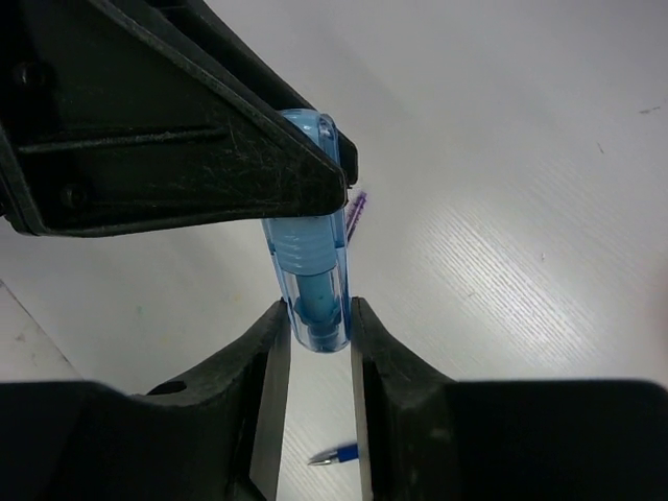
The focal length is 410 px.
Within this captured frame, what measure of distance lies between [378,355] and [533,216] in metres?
0.301

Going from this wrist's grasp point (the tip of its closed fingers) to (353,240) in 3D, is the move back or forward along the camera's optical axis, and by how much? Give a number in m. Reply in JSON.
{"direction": "forward", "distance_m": 0.198}

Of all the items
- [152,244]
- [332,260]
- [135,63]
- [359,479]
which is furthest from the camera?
[152,244]

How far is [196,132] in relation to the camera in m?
0.105

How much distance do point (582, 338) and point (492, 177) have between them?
15.0 cm

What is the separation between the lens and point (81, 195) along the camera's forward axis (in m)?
0.109

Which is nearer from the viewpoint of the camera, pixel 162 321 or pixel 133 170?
pixel 133 170

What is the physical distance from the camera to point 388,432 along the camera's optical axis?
0.156ft

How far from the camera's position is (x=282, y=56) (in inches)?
14.45

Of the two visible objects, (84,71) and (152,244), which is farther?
(152,244)

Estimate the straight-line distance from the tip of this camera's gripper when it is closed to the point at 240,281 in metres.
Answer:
0.213

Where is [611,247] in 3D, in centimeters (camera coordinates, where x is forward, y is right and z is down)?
(33.7, 22.7, -0.5)

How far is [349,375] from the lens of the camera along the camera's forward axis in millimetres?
336

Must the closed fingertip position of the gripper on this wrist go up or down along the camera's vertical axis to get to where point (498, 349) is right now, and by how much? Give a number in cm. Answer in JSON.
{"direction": "down", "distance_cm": 5.8}

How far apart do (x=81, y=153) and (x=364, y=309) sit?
0.089 m

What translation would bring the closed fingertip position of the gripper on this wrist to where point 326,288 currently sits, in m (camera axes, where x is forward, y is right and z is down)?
(-0.014, 0.002, -0.008)

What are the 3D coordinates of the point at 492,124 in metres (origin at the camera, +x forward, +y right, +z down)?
(0.353, 0.134, -0.111)

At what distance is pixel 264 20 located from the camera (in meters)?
0.371

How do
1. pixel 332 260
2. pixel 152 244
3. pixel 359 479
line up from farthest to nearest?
pixel 152 244 → pixel 359 479 → pixel 332 260

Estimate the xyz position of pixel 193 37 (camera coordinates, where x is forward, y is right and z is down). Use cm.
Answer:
(11.3, -4.0, -6.0)

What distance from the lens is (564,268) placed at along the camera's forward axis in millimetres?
337

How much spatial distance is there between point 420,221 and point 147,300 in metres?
0.240

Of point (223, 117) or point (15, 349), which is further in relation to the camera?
point (15, 349)

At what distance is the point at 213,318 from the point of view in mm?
346

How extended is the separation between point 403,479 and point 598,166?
0.374 m

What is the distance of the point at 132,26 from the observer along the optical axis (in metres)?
0.094

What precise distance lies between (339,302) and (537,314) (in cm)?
25.3
